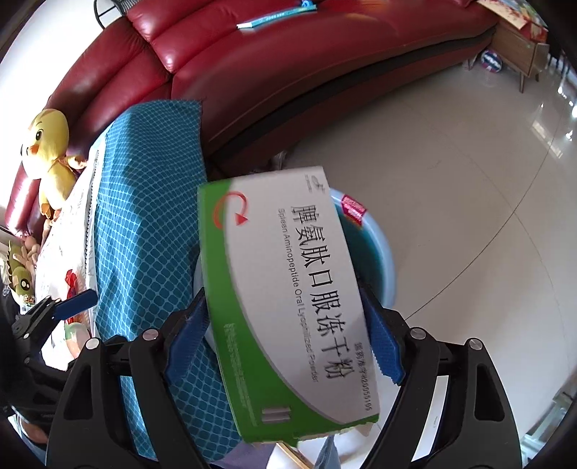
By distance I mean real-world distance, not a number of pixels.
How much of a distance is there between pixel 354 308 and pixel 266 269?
0.04m

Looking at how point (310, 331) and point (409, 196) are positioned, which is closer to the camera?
point (310, 331)

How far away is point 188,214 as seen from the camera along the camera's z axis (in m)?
0.32

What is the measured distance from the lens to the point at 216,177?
65.2 cm

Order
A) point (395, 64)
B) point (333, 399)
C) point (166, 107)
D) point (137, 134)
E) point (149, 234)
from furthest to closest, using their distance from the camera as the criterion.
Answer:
point (395, 64)
point (166, 107)
point (137, 134)
point (149, 234)
point (333, 399)

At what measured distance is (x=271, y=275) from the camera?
0.10 metres

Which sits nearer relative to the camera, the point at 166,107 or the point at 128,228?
the point at 128,228

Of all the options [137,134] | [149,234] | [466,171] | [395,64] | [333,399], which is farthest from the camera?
[466,171]

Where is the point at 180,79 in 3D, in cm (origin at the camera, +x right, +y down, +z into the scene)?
(-38.6, -56.7, 61.0)

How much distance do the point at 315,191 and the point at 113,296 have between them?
291 mm

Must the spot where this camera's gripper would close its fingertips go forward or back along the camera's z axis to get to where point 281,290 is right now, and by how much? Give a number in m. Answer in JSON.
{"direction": "back", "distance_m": 0.032}

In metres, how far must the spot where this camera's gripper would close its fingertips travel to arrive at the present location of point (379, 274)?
0.13

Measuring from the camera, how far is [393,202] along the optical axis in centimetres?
63.3

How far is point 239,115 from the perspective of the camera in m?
0.48

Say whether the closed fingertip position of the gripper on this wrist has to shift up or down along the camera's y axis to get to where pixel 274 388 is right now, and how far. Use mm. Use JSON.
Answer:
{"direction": "down", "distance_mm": 34}

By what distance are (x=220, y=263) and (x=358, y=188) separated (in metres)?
0.66

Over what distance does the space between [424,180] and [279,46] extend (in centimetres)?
60.8

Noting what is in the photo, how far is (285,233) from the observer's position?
10.6cm

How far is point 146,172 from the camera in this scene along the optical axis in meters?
0.28

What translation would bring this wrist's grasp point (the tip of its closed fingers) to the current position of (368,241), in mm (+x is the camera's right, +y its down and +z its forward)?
(90, -26, 103)

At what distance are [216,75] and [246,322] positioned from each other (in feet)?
2.05

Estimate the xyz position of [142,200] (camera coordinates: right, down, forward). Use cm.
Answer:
(-19.2, -4.4, 25.3)

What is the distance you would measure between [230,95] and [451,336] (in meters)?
0.87

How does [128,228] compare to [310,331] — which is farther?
[128,228]

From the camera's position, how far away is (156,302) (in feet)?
0.66

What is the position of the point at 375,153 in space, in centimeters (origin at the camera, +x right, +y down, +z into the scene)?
(32.0, -28.1, 70.4)

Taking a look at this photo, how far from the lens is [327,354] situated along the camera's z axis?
8.8 centimetres
